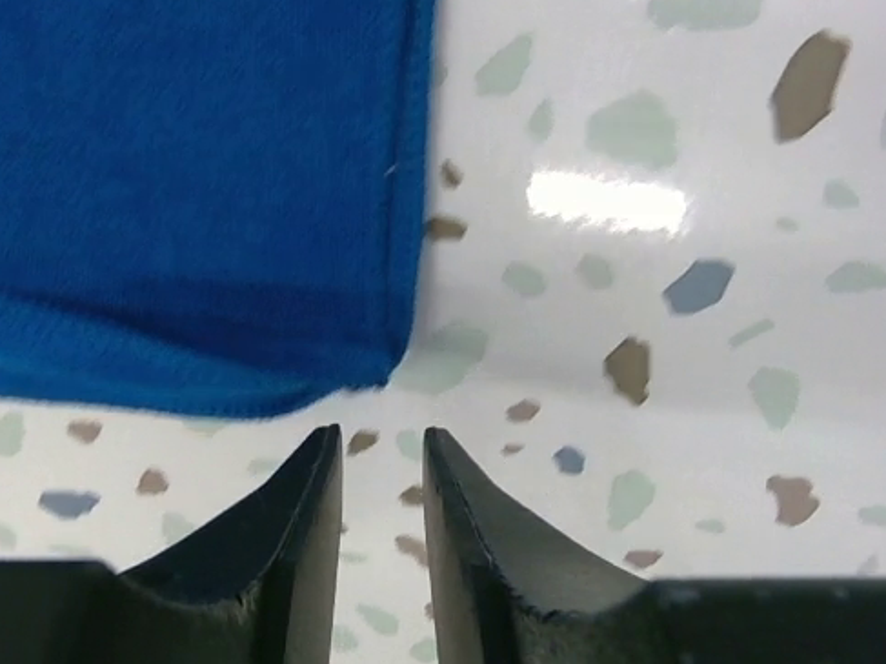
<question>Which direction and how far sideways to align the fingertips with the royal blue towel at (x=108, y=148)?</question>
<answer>58mm to the left, roughly.</answer>
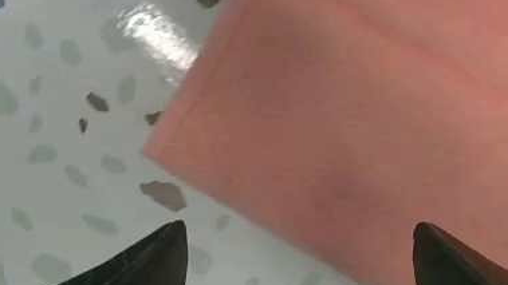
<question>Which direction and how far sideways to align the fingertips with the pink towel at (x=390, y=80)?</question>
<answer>34mm to the right, roughly.</answer>
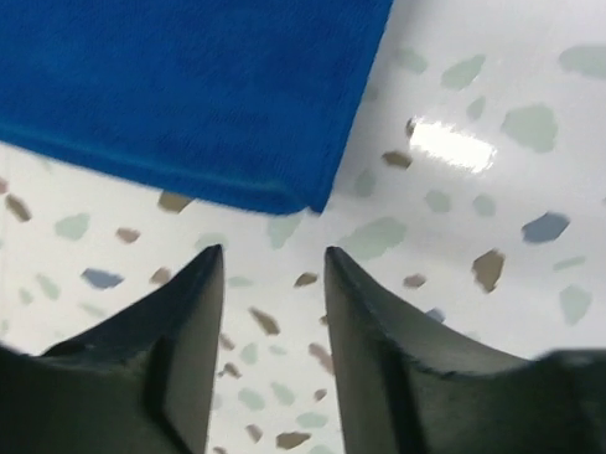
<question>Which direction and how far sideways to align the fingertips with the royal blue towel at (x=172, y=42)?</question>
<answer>33mm to the left, roughly.</answer>
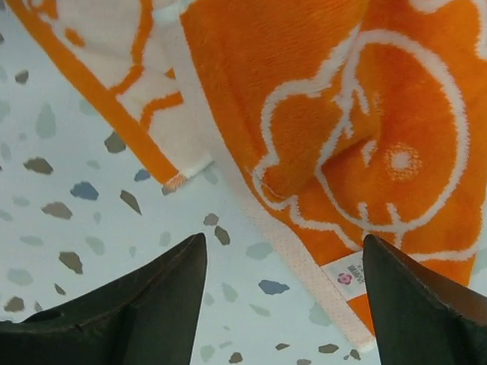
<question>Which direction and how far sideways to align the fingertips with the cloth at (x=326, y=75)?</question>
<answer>16mm to the right, roughly.</answer>
